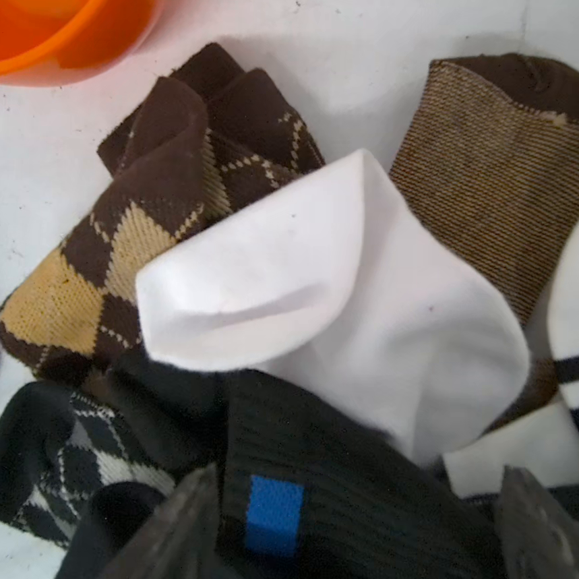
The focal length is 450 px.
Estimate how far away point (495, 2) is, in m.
0.177
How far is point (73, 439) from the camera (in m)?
0.170
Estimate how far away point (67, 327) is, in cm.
15.8
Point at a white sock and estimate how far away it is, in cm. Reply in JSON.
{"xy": [317, 291], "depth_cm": 12.8}
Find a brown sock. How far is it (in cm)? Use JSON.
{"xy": [187, 170], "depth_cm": 13.9}
